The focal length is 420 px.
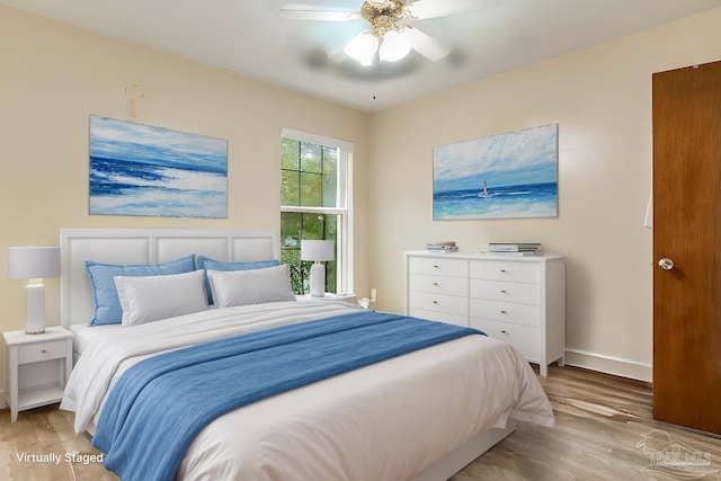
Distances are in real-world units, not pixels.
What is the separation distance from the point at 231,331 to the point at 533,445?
5.69ft

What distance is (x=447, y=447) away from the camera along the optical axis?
177 cm

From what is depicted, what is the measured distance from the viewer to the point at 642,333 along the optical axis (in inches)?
126

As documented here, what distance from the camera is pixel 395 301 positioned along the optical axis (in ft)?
16.3

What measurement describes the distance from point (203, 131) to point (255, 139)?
1.72ft

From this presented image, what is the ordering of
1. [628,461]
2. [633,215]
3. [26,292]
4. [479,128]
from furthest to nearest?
[479,128] → [633,215] → [26,292] → [628,461]

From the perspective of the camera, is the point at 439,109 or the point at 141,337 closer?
the point at 141,337

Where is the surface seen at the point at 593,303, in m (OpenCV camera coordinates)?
(1.91, 0.52, 3.46)

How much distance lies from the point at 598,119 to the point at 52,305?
171 inches

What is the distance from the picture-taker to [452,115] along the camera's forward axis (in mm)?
4355

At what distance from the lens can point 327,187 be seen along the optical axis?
4797 mm

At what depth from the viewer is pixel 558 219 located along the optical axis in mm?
3646

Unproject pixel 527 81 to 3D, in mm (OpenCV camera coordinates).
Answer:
(1510, -1433, 3795)

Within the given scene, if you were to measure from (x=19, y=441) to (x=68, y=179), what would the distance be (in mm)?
1688

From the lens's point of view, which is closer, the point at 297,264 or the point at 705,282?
the point at 705,282

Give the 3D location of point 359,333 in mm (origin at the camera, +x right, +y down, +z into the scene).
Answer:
(-3, 522, 2346)

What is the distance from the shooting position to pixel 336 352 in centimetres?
200

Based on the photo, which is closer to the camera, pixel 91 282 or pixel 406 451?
pixel 406 451

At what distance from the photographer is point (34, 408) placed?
8.79 feet

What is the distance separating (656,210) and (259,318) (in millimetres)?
2488

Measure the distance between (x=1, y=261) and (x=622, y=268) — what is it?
440 cm

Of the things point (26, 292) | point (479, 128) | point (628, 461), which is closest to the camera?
point (628, 461)

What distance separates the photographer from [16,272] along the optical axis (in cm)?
255
